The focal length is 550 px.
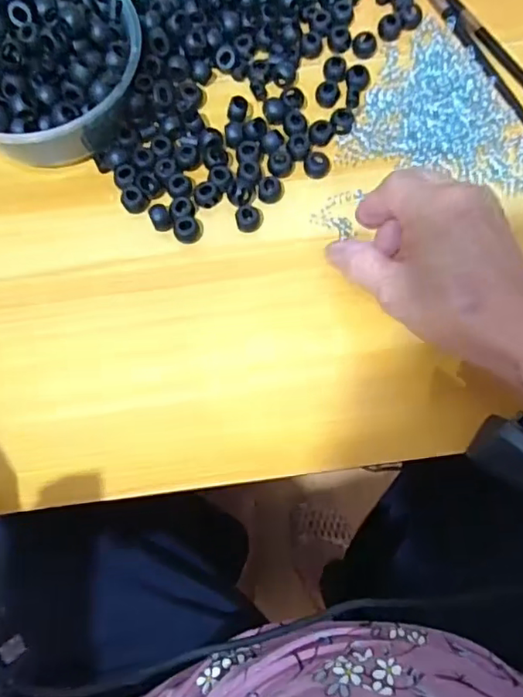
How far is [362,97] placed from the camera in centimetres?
42.5

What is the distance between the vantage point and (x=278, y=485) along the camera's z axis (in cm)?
80.2

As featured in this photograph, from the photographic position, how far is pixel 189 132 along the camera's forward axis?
404 millimetres

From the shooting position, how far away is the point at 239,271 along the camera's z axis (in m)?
0.397

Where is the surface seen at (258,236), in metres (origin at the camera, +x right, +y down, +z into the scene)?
(-0.002, -0.078, 0.396)

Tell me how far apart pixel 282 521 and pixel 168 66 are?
0.593 meters

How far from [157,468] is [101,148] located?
22.8cm

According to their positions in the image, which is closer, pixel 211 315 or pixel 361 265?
pixel 361 265

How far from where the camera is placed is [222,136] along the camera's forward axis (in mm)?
403

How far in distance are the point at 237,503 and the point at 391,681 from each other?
467 mm

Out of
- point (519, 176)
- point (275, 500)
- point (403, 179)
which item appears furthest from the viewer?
point (275, 500)

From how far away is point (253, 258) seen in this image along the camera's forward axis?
1.303 feet

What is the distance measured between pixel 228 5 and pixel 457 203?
259 millimetres

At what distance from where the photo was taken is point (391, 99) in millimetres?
422

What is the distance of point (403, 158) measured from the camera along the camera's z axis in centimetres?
40.7

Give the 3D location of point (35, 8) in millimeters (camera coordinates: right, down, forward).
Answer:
(-144, -215, 363)

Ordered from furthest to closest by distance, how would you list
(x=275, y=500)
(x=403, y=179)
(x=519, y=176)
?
(x=275, y=500), (x=519, y=176), (x=403, y=179)

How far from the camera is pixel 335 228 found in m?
0.393

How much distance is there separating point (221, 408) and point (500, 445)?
0.176m

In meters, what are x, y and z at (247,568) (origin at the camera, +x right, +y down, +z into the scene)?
(-0.019, 0.303, 0.742)

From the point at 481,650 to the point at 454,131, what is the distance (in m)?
0.359

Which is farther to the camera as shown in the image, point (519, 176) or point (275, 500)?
point (275, 500)

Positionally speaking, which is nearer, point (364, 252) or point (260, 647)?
point (364, 252)
